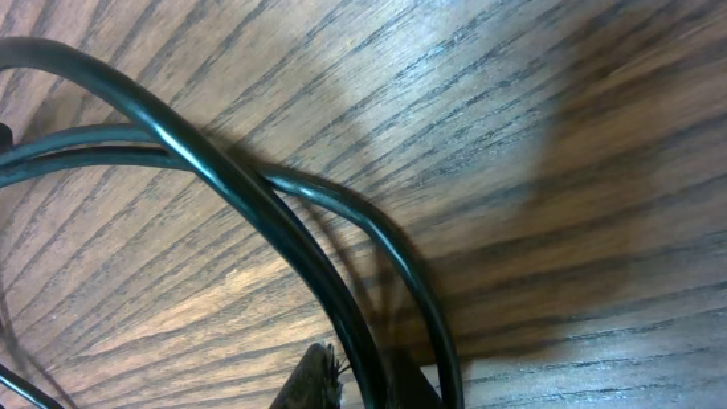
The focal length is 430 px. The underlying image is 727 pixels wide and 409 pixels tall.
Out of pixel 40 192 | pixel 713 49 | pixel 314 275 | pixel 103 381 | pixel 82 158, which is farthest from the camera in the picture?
pixel 103 381

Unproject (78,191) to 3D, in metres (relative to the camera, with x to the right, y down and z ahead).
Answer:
(-0.084, -0.004, 0.127)

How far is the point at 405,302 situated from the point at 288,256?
0.029m

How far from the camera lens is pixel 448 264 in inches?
3.51

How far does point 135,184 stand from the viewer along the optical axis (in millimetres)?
117

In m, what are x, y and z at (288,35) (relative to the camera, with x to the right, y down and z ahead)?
(-0.015, -0.034, 0.087)

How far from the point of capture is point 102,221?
0.419 feet

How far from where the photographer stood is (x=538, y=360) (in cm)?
8.8

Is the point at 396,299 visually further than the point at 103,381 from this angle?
No

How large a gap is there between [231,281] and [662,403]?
101mm

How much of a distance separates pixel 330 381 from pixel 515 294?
0.040 meters

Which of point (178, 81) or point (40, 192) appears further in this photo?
point (40, 192)

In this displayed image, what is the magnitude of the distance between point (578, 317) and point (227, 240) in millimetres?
83

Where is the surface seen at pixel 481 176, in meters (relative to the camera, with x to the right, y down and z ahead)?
(0.022, -0.005, 0.081)

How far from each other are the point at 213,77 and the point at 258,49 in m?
0.014

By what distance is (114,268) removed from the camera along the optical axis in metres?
0.133

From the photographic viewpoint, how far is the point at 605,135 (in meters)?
0.071

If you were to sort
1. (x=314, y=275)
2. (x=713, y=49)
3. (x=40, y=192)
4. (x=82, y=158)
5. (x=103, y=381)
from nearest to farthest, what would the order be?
1. (x=713, y=49)
2. (x=314, y=275)
3. (x=82, y=158)
4. (x=40, y=192)
5. (x=103, y=381)

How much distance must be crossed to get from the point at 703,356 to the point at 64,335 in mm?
191

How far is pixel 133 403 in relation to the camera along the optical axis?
15.4cm

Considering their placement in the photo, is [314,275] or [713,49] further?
[314,275]

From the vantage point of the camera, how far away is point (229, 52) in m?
0.093

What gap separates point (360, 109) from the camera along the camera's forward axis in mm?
86
